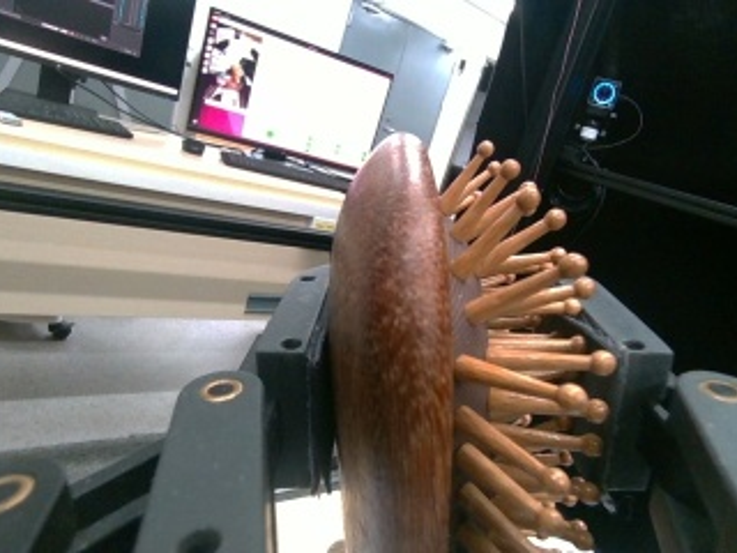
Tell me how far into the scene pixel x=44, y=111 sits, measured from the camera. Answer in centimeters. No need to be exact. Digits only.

127

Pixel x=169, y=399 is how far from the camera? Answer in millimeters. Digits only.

1540

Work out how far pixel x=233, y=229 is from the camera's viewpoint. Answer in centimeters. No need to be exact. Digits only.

102

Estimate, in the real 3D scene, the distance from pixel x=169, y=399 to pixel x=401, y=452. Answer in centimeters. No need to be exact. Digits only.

163

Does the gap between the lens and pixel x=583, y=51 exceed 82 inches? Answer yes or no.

no

